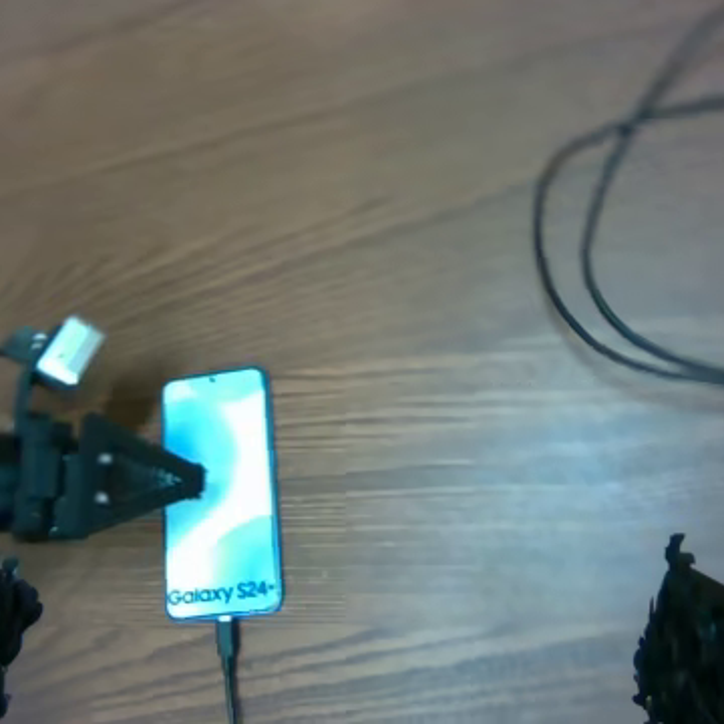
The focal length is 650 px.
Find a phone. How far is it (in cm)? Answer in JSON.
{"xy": [218, 425], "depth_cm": 44.5}
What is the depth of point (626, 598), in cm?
34.4
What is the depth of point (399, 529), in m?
0.393
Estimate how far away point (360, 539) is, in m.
0.398
